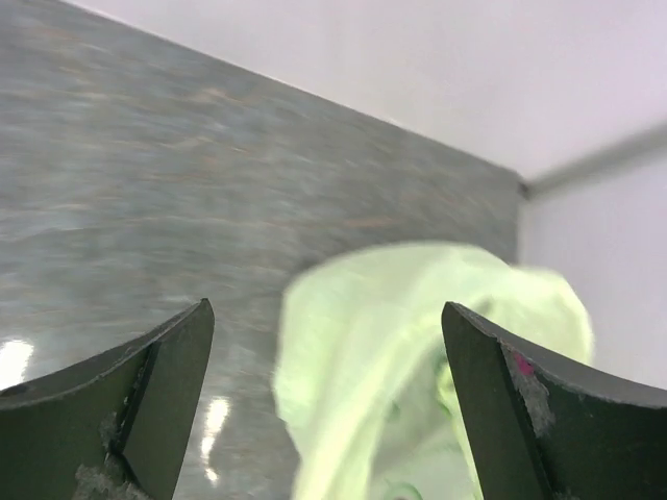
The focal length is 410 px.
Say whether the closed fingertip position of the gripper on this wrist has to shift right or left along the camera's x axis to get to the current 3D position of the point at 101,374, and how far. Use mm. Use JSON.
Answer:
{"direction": "left", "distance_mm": 44}

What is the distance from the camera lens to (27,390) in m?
0.07

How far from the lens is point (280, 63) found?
503 millimetres

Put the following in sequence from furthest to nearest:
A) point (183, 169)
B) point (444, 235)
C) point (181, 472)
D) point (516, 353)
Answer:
point (444, 235)
point (183, 169)
point (181, 472)
point (516, 353)

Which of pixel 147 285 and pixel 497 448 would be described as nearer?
pixel 497 448

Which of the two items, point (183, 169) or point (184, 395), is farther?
point (183, 169)

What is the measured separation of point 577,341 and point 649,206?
24.3 cm

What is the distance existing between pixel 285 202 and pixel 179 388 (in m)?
0.40

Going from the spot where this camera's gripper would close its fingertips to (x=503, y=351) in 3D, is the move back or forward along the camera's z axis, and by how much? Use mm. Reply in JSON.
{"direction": "back", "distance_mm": 53}

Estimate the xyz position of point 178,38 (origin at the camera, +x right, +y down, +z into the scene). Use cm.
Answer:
(-18.4, -25.7, 48.6)

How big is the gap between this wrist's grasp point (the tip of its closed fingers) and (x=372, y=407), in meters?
0.20

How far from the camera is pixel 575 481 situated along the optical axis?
0.07 meters

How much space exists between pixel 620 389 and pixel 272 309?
42.5cm

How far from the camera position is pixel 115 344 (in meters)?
0.41

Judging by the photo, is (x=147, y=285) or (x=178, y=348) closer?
(x=178, y=348)

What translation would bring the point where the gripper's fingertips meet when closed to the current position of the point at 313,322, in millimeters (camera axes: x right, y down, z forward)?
(-17, 53, 272)

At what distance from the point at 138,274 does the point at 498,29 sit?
0.45m

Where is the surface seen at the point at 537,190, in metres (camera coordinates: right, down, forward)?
(0.340, -0.101, 0.671)

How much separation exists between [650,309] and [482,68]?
34.8 cm

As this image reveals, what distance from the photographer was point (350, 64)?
488 mm

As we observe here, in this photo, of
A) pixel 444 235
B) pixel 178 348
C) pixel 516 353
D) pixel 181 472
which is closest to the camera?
pixel 516 353

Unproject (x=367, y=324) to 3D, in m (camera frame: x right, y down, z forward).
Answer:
(0.030, 0.061, 0.339)

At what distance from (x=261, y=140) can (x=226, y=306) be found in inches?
8.26

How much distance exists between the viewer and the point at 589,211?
585 mm

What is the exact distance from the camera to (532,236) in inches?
25.97

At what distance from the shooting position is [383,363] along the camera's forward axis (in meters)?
0.32

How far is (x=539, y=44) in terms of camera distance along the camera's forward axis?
1.376 ft
